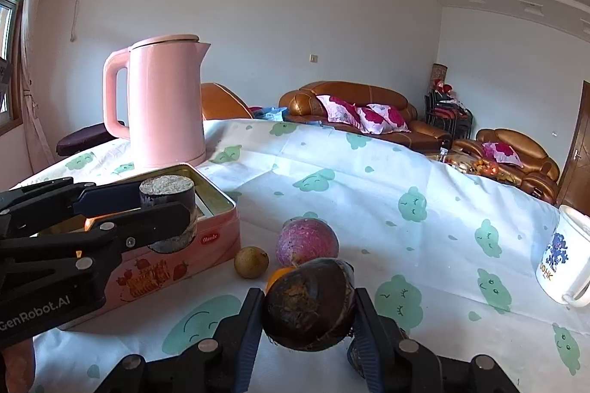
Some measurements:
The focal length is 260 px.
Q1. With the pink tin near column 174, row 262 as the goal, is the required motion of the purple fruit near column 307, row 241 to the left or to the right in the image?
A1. left

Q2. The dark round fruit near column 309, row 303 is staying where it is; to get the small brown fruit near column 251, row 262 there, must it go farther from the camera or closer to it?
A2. closer

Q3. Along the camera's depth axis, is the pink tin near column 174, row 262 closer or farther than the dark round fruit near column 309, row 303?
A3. farther

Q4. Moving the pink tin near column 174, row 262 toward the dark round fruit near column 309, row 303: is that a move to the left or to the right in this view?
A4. right

